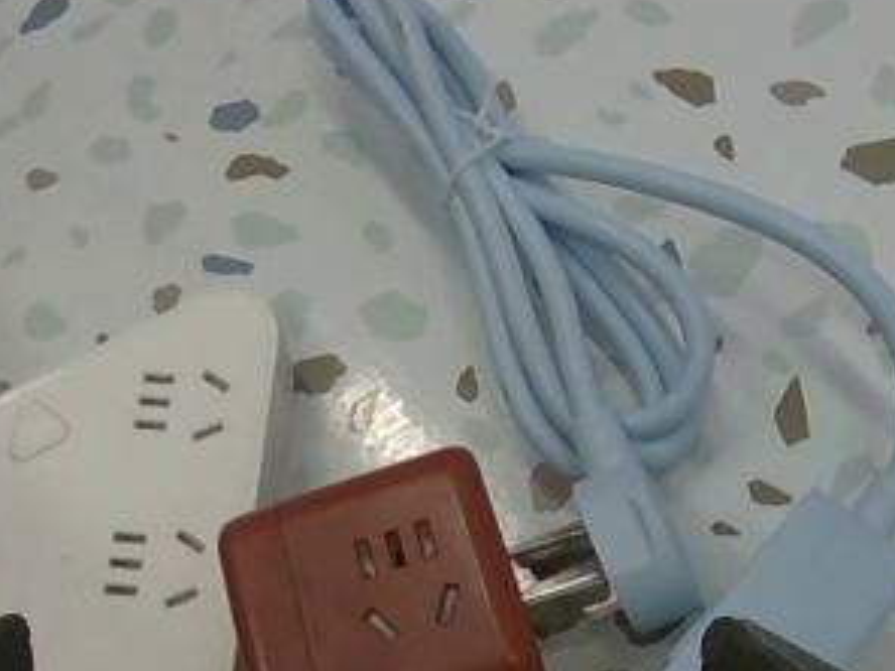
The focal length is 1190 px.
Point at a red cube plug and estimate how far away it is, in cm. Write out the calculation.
Location: (388, 645)
Edges: (247, 669), (519, 588)
Size in pixels = √((519 - 247)² + (669 - 588)²) = 284 px
Actual size ≈ 5.6 cm
Distance from the camera = focal length · actual size / size in pixels = 1190 · 5.6 / 284 = 23.5 cm
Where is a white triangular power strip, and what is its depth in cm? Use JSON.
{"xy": [71, 503], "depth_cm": 28.2}
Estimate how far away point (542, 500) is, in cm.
29.6
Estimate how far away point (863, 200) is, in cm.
30.7
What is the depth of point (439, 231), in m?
0.33
